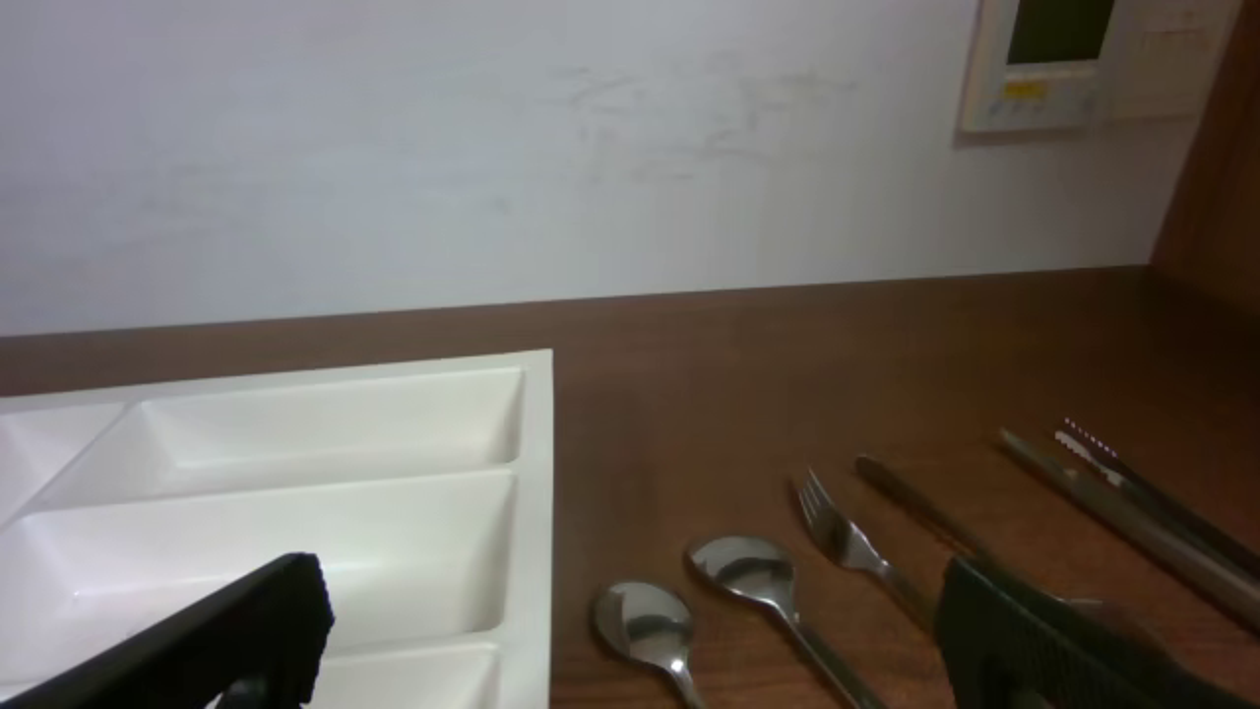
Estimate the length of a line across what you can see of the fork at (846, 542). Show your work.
Physical size ≈ 10.0 cm
Edge pixels: (797, 488), (927, 633)
Size in the image = √((927 - 797)² + (633 - 488)²) = 195 px
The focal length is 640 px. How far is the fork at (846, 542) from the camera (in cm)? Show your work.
Distance from the camera = focal length · physical size / size in the image = 640 · 10.0 / 195 = 32.8 cm
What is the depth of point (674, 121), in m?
0.548
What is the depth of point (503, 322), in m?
0.588
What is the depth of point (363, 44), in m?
0.508
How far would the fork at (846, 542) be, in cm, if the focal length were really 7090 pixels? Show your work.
Distance from the camera = focal length · physical size / size in the image = 7090 · 10.0 / 195 = 363.6 cm
